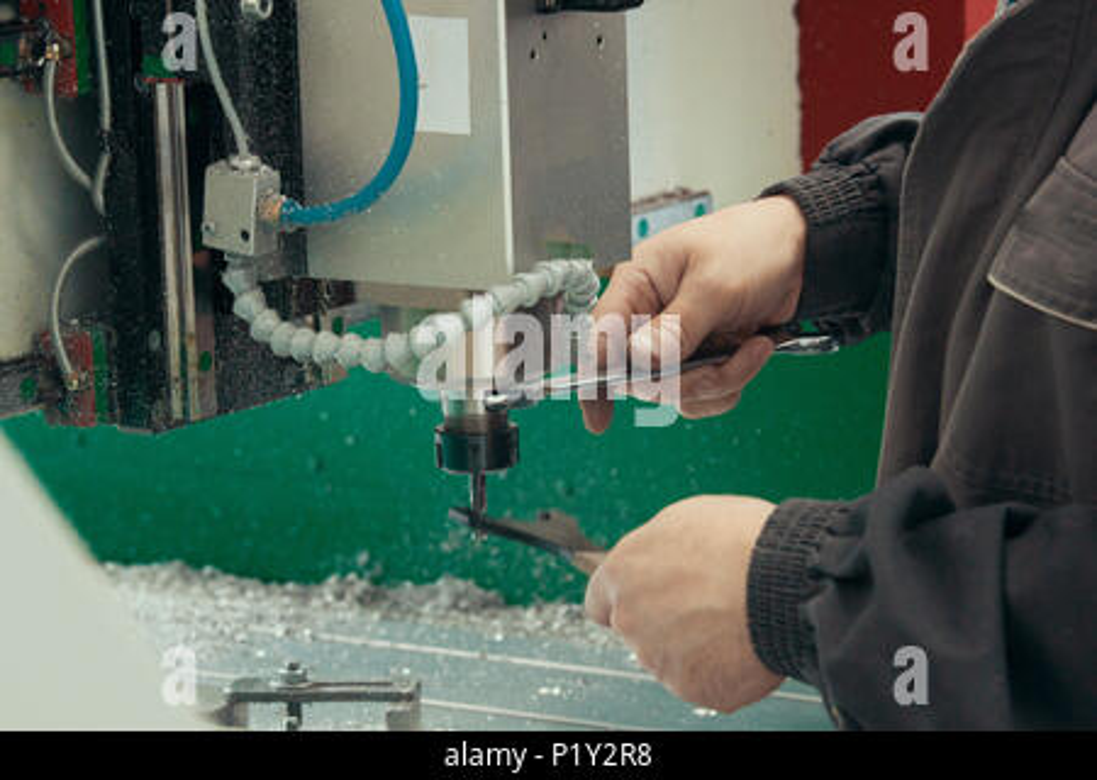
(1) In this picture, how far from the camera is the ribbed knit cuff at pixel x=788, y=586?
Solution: 1.11 m
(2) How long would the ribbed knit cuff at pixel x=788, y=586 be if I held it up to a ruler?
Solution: 0.08 m
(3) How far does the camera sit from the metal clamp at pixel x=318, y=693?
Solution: 1.51 m
